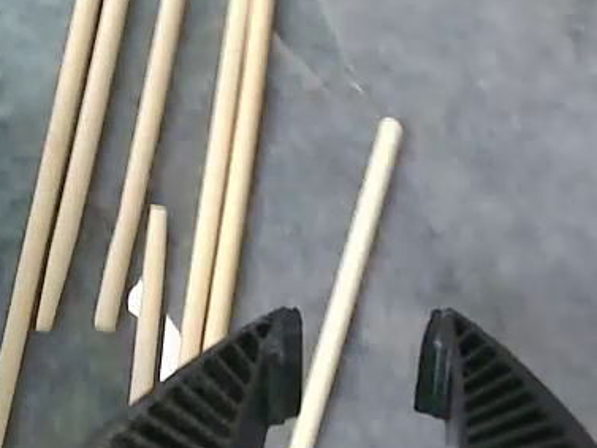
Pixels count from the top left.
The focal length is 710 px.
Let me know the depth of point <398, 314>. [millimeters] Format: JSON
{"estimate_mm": 188}
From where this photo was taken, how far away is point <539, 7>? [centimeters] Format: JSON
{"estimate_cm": 19.0}
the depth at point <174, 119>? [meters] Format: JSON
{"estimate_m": 0.205}
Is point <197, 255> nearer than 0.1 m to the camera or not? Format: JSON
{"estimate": false}
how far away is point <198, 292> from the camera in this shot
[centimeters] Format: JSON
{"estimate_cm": 19.4}
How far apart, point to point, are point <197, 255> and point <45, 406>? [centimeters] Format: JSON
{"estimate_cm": 5.9}
